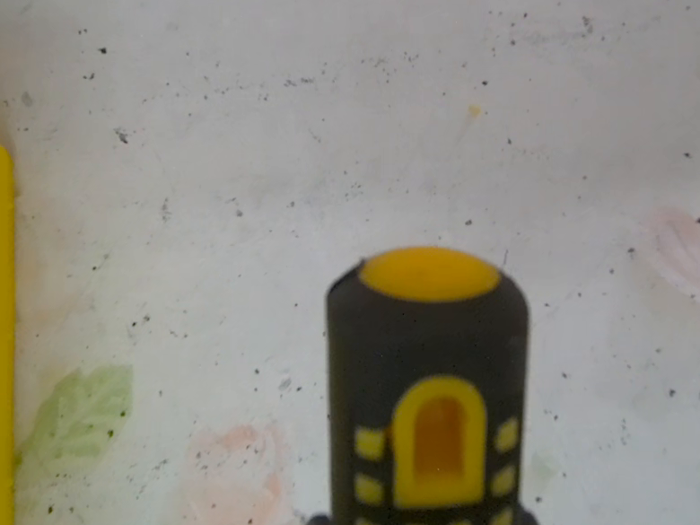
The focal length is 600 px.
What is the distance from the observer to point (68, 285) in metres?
0.23

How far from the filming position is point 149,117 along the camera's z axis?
8.78 inches

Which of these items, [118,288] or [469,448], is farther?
[118,288]

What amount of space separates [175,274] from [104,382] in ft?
0.14

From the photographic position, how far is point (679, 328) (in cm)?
18.6

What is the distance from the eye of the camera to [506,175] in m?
0.20

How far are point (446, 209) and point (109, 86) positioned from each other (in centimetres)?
12.9

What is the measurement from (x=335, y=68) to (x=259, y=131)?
3.4 centimetres

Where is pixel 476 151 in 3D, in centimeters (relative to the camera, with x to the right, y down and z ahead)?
(4.3, -3.5, 19.8)

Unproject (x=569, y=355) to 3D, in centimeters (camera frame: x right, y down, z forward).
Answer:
(7.3, 2.8, 19.5)

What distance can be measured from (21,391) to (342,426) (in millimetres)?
204

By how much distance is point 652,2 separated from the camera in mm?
182

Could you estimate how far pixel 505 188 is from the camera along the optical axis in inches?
7.72

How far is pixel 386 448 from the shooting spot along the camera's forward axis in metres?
0.07

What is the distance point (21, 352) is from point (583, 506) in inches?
7.92

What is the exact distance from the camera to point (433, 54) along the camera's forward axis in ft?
0.65

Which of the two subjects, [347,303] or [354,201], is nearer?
[347,303]

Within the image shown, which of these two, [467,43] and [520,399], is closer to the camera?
[520,399]

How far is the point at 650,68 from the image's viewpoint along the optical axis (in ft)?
0.60

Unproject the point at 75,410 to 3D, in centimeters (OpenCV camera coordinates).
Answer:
(-9.4, 4.7, 23.5)
